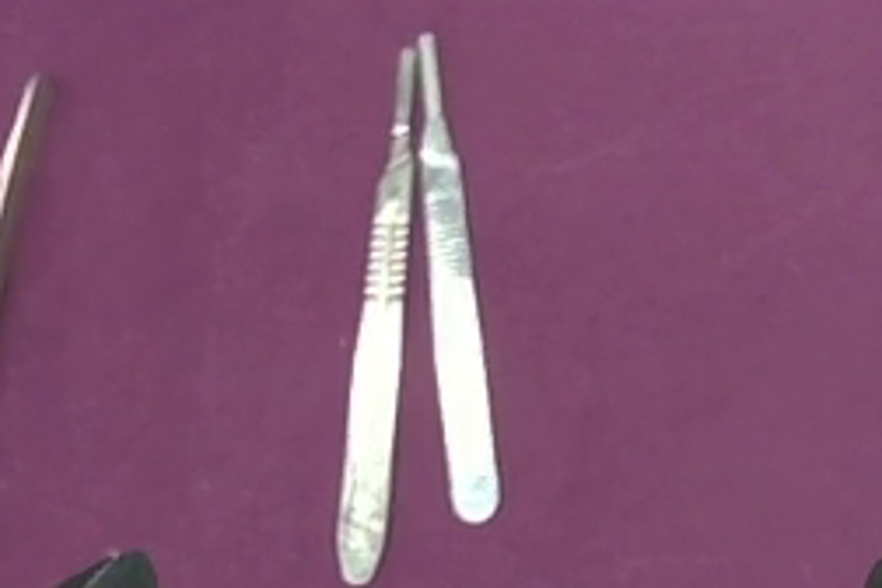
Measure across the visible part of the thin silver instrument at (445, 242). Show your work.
True size ≈ 12.5 cm
Edge pixels: (421, 36), (479, 523)
Size in pixels = √((479 - 421)² + (523 - 36)²) = 490 px
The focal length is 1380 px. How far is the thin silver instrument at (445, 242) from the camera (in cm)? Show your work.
Distance from the camera = focal length · true size / size in pixels = 1380 · 12.5 / 490 = 35.2 cm
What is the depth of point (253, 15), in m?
0.362
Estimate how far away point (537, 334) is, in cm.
33.6
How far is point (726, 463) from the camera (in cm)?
32.3
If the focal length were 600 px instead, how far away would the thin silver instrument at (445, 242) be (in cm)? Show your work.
Distance from the camera = focal length · true size / size in pixels = 600 · 12.5 / 490 = 15.3 cm
